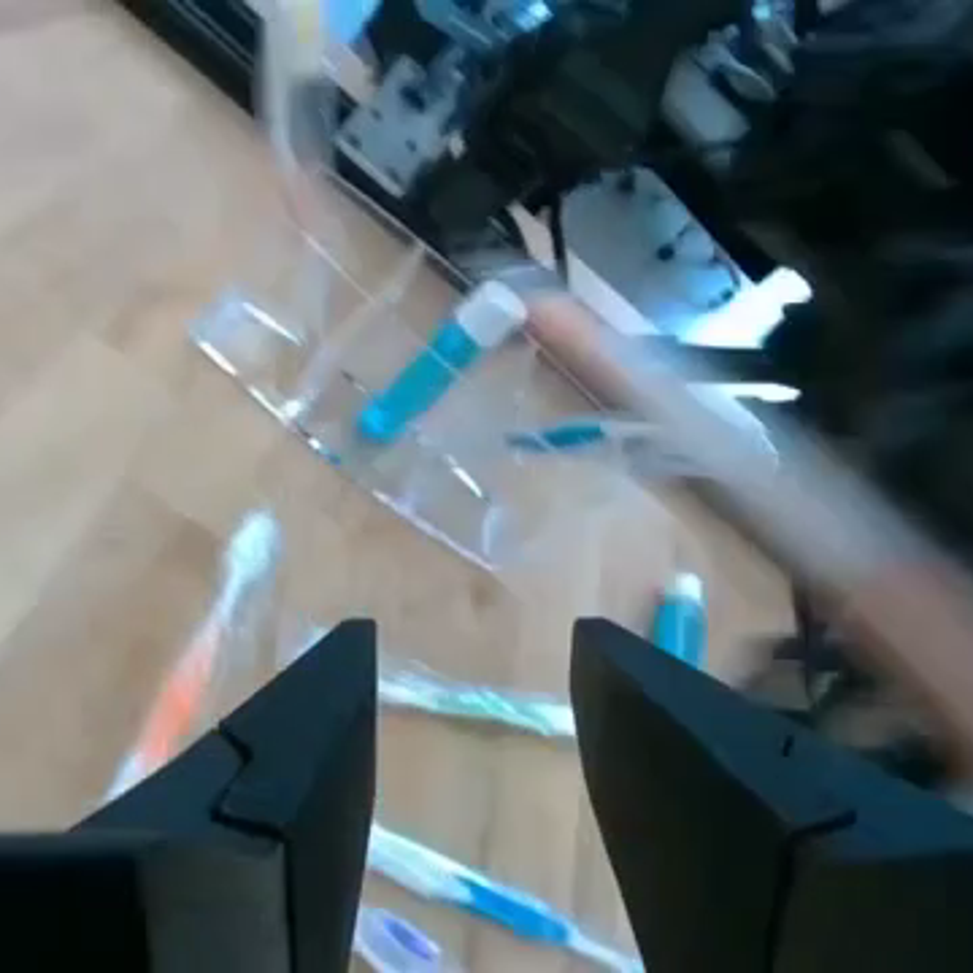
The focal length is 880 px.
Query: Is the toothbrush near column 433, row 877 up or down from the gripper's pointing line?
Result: down
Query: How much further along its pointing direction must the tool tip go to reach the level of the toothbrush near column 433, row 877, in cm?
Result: 14.1 cm
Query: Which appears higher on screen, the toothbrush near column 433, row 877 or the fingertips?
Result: the fingertips
